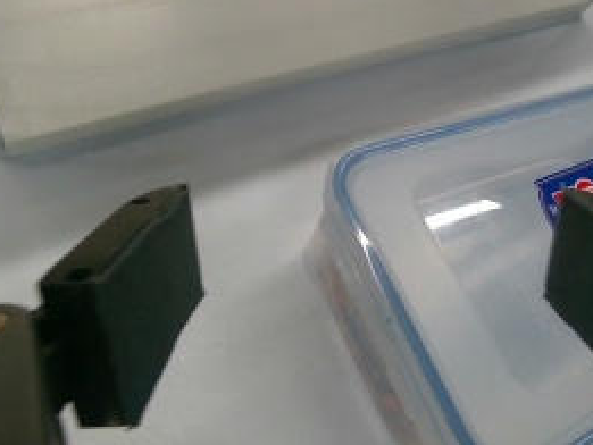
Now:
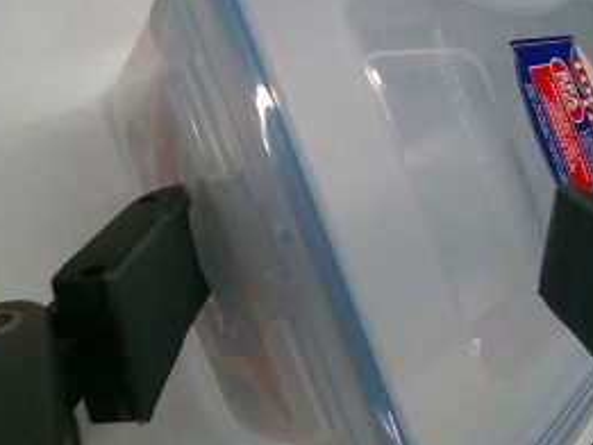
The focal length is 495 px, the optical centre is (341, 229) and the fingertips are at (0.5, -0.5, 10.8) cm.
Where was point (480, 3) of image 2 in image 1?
[514, 164]
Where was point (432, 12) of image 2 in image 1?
[470, 182]
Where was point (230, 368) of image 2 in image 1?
[384, 404]
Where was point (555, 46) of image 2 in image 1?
[581, 170]
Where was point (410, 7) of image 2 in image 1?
[455, 183]
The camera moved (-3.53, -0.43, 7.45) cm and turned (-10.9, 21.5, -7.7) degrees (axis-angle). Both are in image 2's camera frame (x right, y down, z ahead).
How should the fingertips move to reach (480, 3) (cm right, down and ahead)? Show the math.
Same point in image 1: (514, 164)
Lens distortion: small
Corrected for the turn = (514, 164) rotated by (10.9, -21.5, 7.7) degrees = (338, 82)
Shift in x = 338 - 480 = -142 px
Pixels from centre = 338 - 341 = -3 px
Depth = (focal length * move right - pixels from centre * move ahead) / shift = (495 * (-3.53) - (-3) * 7.45) / (-142) = (-1747.35 - (-22.35)) / (-142) = -1725 / (-142) = 12.1 cm
Right of the camera = (x - centre x) * depth / focal length = (480 - 341) * 12.1 / 495 = 3.4 cm
Down from the camera = (y - centre y) * depth / focal length = (3 - 229) * 12.1 / 495 = -5.5 cm
Offset = (right, down, depth) - fingertips = (3.4, -5.5, 12.1) - (0.5, -0.5, 10.8) = (2.9, -5.0, 1.3) cm
Between the fingers? no
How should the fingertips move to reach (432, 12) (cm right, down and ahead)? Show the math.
Same point in image 1: (470, 182)
Lens distortion: small
Corrected for the turn = (470, 182) rotated by (10.9, -21.5, 7.7) degrees = (294, 91)
Shift in x = 294 - 432 = -138 px
Pixels from centre = 294 - 341 = -47 px
Depth = (focal length * move right - pixels from centre * move ahead) / shift = (495 * (-3.53) - (-47) * 7.45) / (-138) = (-1747.35 - (-350.15)) / (-138) = -1397.2 / (-138) = 10.1 cm
Right of the camera = (x - centre x) * depth / focal length = (432 - 341) * 10.1 / 495 = 1.9 cm
Down from the camera = (y - centre y) * depth / focal length = (12 - 229) * 10.1 / 495 = -4.4 cm
Offset = (right, down, depth) - fingertips = (1.9, -4.4, 10.1) - (0.5, -0.5, 10.8) = (1.4, -3.9, -0.7) cm
Between the fingers? no
